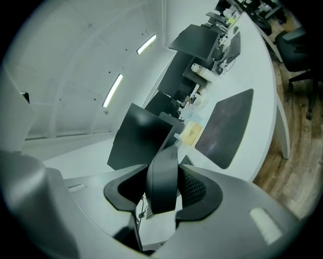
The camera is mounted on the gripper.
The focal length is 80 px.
1. Which of these is closer to the viewer: the dark mouse at (x=162, y=179) or the point at (x=129, y=67)?
The dark mouse at (x=162, y=179)
2. Which of these is closer to the viewer: the point at (x=187, y=152) or the point at (x=128, y=176)?
The point at (x=128, y=176)
3. Which of these is closer to the viewer: the point at (x=108, y=149) or the point at (x=165, y=119)?
The point at (x=165, y=119)
4. Which of these is closer to the viewer: the point at (x=147, y=80) or the point at (x=96, y=87)?
The point at (x=96, y=87)
5. Compute the norm of the vector from the dark mouse at (x=162, y=179) to the point at (x=96, y=87).
About 10.5 feet
6. Give the 3D distance separating the point at (x=108, y=149) and the point at (x=147, y=80).
About 10.9 feet
